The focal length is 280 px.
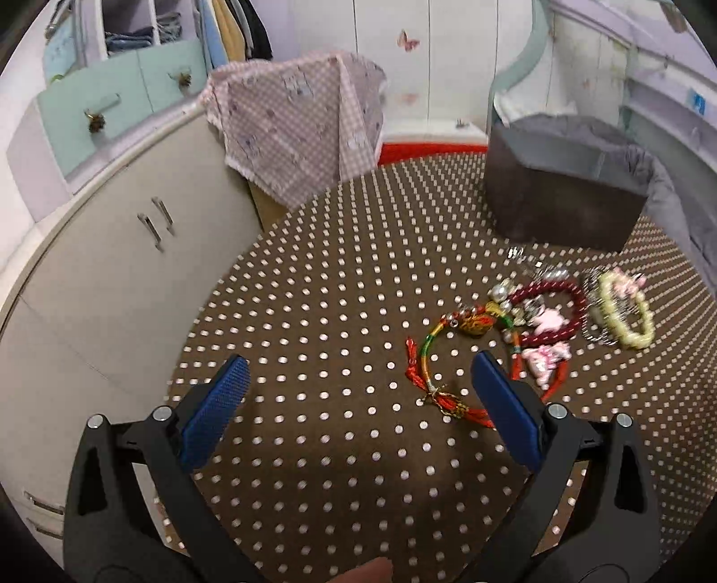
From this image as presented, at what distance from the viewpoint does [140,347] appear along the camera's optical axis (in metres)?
0.480

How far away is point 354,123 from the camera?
2.498 ft

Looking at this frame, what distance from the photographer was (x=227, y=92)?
0.699 metres

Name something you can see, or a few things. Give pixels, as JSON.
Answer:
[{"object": "silver chain", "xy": [592, 308]}]

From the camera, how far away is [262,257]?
0.208 metres

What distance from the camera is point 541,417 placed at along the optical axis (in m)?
0.062

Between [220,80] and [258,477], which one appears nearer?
[258,477]

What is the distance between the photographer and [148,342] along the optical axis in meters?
0.508

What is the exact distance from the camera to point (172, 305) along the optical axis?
1.998 ft

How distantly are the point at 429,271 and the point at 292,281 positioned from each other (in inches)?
3.71

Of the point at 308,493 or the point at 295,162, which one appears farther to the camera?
the point at 295,162

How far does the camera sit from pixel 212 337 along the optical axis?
0.160 meters

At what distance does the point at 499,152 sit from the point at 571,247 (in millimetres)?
102

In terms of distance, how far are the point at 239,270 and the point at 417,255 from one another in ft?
0.442

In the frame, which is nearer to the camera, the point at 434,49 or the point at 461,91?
the point at 434,49

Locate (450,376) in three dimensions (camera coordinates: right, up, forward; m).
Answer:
(0.047, -0.052, 0.132)

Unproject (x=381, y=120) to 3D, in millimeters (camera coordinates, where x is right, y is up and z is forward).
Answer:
(107, 785, 1230)

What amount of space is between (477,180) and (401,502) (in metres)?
0.285
